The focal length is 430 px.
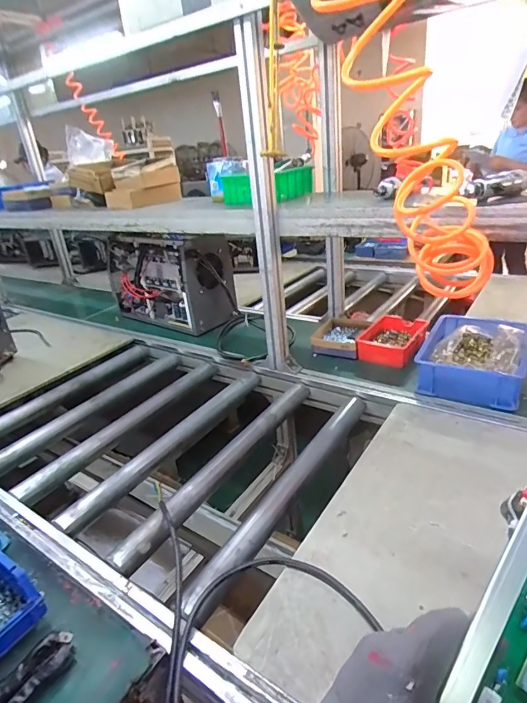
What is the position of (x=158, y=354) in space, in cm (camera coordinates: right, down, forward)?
(-36.2, 1.1, 146.9)

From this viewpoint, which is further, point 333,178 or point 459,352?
point 333,178

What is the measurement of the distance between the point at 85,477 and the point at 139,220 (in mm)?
760

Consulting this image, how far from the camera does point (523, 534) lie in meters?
0.261

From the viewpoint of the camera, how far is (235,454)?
882 millimetres

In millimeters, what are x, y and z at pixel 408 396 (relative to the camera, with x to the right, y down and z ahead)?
(341, 107, 1003)

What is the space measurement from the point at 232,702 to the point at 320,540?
0.230 metres

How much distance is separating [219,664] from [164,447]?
18.76 inches

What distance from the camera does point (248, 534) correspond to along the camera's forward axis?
684 mm

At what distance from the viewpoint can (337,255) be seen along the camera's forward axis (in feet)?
4.269

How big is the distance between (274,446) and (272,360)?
0.279 m

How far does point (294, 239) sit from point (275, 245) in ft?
5.007

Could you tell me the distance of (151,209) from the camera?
1281 millimetres

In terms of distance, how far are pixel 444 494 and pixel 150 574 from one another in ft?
2.502

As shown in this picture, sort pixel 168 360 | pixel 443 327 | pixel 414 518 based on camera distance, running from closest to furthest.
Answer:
pixel 414 518 < pixel 443 327 < pixel 168 360

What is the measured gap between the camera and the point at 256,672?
486 mm

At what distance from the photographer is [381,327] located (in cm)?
122.2

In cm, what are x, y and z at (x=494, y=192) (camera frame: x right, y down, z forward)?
(41.7, -28.7, 76.9)

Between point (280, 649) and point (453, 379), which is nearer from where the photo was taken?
point (280, 649)

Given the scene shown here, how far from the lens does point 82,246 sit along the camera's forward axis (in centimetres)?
246.8

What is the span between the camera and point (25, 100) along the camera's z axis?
1860 mm

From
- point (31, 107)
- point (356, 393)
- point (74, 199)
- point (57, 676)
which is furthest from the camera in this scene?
point (31, 107)
